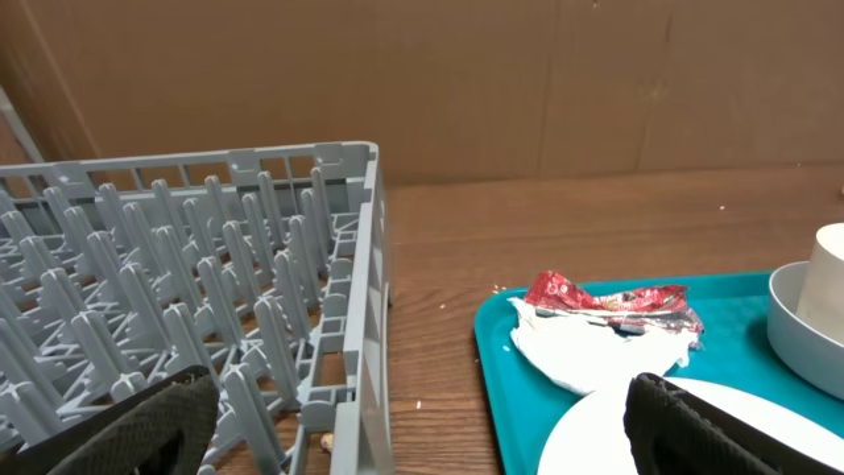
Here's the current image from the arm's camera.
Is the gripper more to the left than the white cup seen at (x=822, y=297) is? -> yes
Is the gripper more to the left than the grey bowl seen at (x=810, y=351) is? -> yes
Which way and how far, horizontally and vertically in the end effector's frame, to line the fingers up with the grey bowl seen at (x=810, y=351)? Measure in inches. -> right: 9.8 in, down: 4.4 in
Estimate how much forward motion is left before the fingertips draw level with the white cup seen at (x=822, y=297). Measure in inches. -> 6.2 in
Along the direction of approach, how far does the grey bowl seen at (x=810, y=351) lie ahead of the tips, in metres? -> 0.143 m
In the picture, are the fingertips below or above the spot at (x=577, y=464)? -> above
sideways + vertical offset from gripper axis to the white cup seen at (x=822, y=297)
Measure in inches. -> right: 10.1 in, down: 3.2 in
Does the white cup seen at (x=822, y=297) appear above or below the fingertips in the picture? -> above
